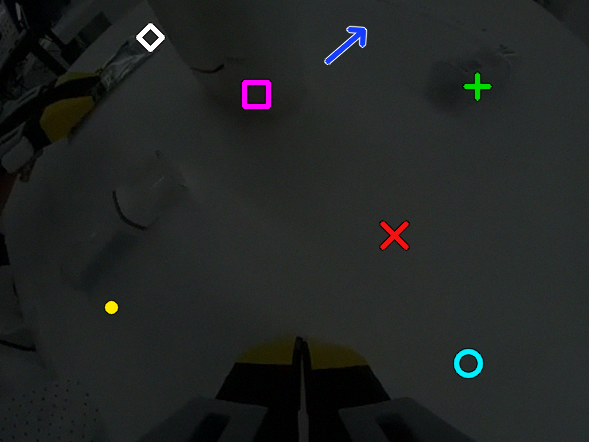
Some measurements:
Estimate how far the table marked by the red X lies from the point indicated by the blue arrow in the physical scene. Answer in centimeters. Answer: 20.0
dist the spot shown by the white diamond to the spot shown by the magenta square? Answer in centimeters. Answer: 28.7
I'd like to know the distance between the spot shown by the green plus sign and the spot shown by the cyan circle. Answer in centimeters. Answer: 19.3
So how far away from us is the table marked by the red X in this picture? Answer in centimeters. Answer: 13.4
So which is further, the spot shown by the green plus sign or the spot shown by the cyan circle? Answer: spot shown by the green plus sign
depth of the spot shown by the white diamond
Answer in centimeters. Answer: 24.7
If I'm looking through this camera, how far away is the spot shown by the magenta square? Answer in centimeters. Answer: 13.5
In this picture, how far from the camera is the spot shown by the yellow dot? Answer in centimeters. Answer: 14.7
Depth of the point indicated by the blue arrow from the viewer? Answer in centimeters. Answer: 18.7
